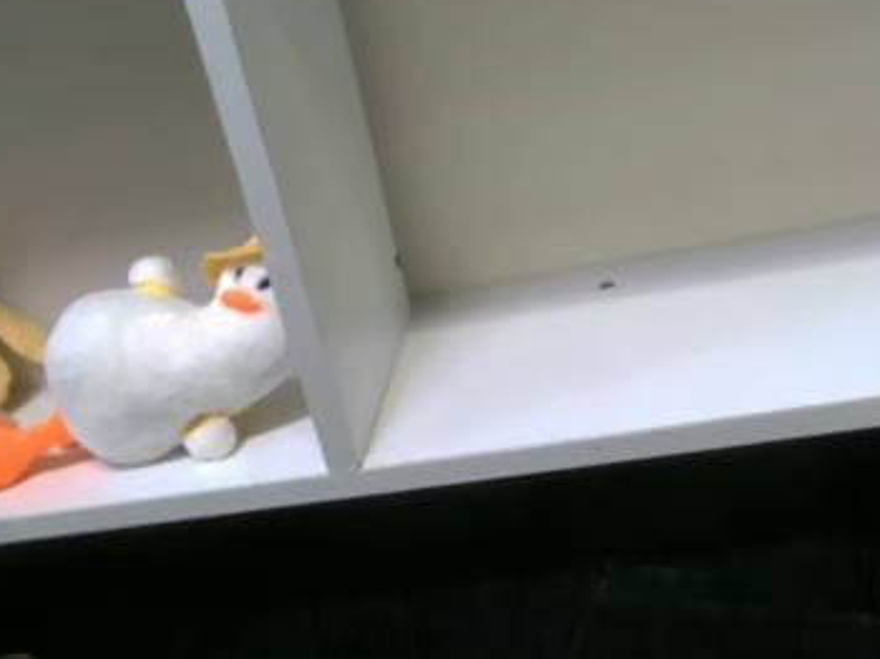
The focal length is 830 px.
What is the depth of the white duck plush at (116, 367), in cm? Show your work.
Actual size ≈ 7.4 cm
Edge pixels: (104, 293), (133, 464)
Size in the image = √((133 − 104)² + (464 − 293)²) = 173 px
Depth = focal length × actual size ÷ size in the image = 830 × 7.4 ÷ 173 = 35.5 cm
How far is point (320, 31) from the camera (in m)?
0.359
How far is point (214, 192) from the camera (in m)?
0.438
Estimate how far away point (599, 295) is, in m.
0.432
